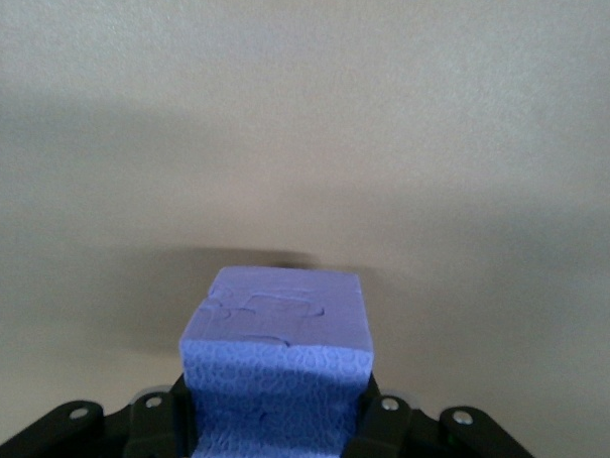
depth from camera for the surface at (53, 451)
Looks like 9.2 cm.

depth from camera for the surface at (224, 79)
Looks like 18.1 cm.

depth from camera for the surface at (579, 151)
Looks like 19.3 cm.

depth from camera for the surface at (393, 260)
Looks like 20.7 cm.

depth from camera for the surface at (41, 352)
Looks like 21.9 cm.

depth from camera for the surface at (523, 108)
Looks like 18.6 cm.

